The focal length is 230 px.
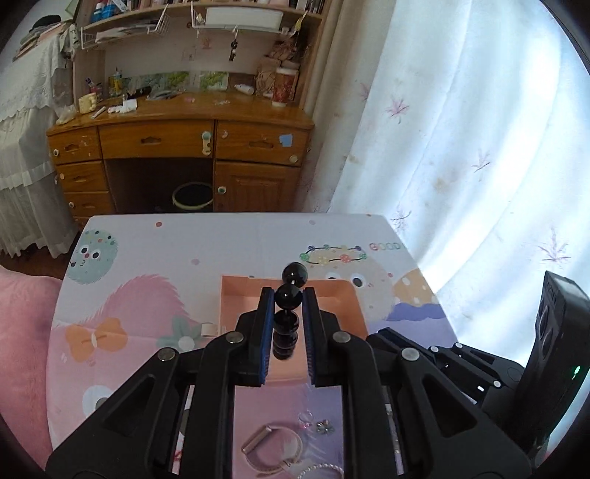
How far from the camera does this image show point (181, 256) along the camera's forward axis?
33.1cm

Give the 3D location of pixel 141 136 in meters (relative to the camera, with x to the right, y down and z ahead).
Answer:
(-0.547, -0.351, 0.655)

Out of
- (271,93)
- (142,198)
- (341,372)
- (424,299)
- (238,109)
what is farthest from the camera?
(142,198)

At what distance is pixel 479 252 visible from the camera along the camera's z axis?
0.271 metres

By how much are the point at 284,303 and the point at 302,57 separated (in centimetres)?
120.7

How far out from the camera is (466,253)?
303 millimetres

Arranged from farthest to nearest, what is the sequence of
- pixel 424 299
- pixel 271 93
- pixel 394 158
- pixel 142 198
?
1. pixel 142 198
2. pixel 271 93
3. pixel 394 158
4. pixel 424 299

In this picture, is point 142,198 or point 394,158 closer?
point 394,158

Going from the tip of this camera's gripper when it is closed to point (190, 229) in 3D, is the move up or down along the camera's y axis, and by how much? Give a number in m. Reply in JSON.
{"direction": "up", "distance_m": 0.037}

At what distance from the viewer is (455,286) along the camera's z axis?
0.322 metres

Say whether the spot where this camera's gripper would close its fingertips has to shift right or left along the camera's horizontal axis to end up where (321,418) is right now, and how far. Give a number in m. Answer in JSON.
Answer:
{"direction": "right", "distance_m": 0.038}

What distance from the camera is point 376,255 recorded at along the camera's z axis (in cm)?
42.3

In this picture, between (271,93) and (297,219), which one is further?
(271,93)

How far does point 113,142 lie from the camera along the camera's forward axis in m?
0.634

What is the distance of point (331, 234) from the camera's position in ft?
1.447

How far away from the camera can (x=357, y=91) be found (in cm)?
49.3

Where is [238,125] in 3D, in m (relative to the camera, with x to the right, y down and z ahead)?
(-0.176, -0.368, 0.712)

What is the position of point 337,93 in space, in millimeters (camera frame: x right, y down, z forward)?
(153, -437, 613)

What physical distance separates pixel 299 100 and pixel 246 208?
0.586 m

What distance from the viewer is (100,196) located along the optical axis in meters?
0.767

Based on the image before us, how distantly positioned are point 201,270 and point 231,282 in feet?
0.248

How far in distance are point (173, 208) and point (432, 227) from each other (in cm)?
115.1

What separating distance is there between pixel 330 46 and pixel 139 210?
122.4 centimetres

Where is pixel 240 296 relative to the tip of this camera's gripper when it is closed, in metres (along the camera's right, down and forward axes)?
(-0.066, 0.055, 0.166)

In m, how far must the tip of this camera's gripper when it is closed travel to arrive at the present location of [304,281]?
0.013

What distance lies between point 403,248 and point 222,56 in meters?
1.236

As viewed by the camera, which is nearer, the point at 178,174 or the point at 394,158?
the point at 394,158
